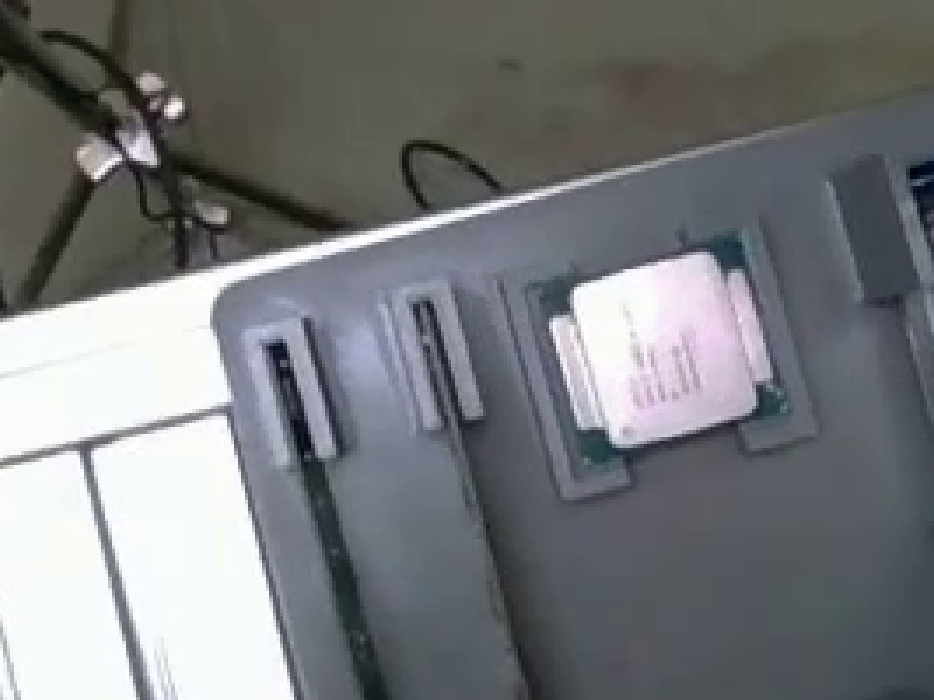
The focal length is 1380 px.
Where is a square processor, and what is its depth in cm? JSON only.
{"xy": [662, 344], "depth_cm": 33.5}
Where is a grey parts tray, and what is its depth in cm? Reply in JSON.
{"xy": [554, 642], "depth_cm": 34.6}
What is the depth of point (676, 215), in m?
0.348
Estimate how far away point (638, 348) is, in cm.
33.5
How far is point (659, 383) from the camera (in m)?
0.335
